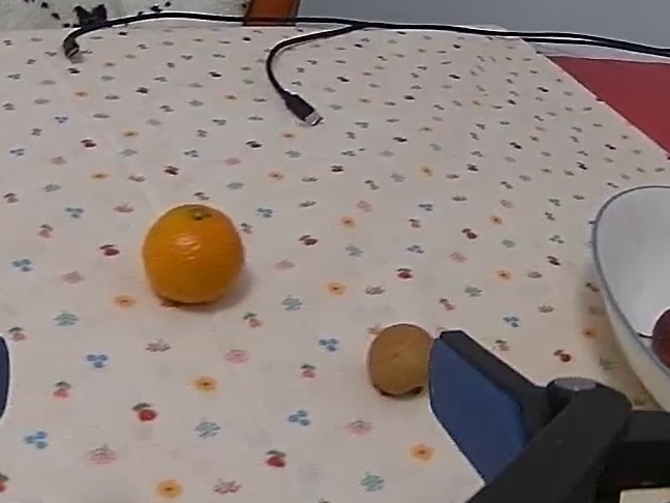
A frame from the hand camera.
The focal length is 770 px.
Q: Compared to the small orange at column 191, row 252, is the white plate at column 663, row 246 more to the left or to the right in this photo?
(A) right
(B) left
A: (A) right
Q: Is the 0.8 inches finger gap too small to fit the small orange at column 191, row 252?
(A) No
(B) Yes
A: (B) Yes
Q: Using the small orange at column 191, row 252 as the anchor, say whether the small brown longan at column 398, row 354 is right or left of it in the image.
(A) left
(B) right
A: (B) right
